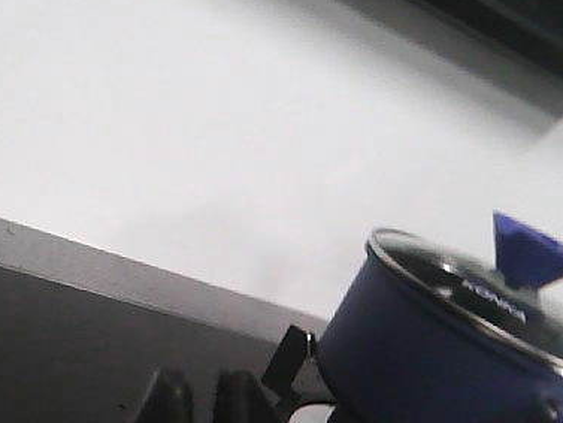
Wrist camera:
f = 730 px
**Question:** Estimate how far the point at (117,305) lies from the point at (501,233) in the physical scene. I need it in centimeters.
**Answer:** 27.8 centimeters

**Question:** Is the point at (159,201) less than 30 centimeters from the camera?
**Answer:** No

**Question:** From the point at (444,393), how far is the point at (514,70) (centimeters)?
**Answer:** 39.2 centimeters

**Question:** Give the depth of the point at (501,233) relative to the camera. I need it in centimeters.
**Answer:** 42.7 centimeters

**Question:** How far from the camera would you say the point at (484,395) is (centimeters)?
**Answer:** 37.5 centimeters

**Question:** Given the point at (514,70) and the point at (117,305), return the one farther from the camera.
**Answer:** The point at (514,70)

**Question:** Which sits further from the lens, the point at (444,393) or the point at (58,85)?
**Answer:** The point at (58,85)

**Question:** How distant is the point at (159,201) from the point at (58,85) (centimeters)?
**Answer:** 12.8 centimeters

